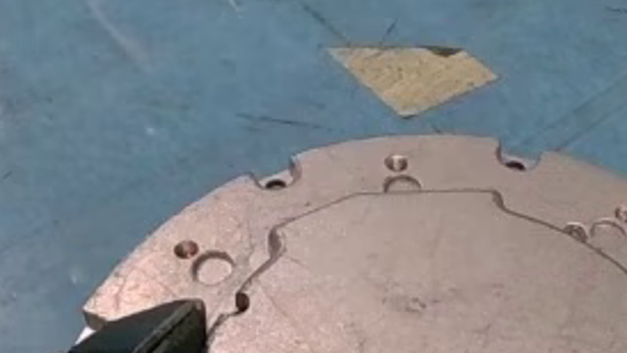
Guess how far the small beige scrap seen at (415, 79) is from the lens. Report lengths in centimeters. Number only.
20
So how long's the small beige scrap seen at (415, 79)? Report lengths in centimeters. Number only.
3
